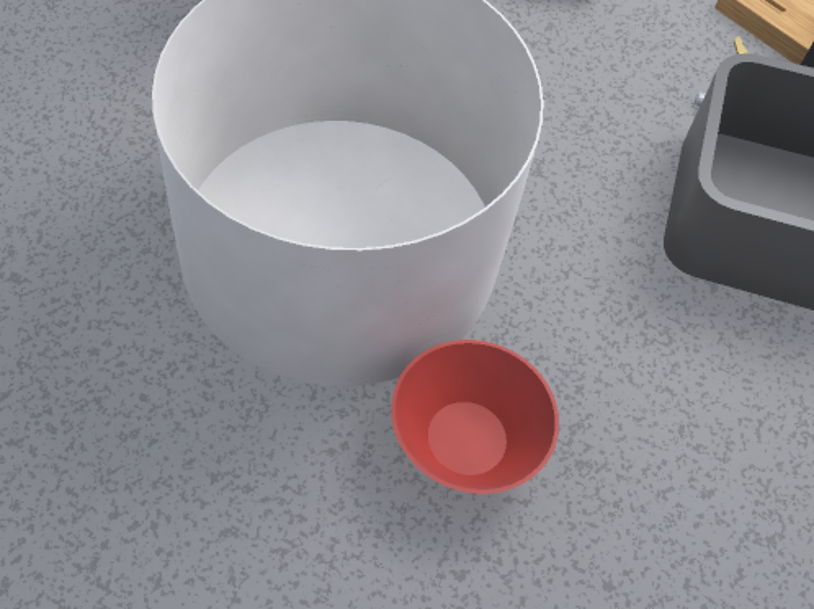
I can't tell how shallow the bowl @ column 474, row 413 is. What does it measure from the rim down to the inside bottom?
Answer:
approximately 3.2 centimetres
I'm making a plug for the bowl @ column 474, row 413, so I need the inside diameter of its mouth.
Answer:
approximately 8.4 centimetres
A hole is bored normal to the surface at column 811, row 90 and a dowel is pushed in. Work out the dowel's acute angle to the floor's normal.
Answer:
approximately 90 degrees
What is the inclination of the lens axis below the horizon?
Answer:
approximately 59 degrees
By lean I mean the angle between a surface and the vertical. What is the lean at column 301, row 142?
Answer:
approximately 90 degrees
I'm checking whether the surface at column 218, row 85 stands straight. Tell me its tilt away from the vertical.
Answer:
approximately 0 degrees
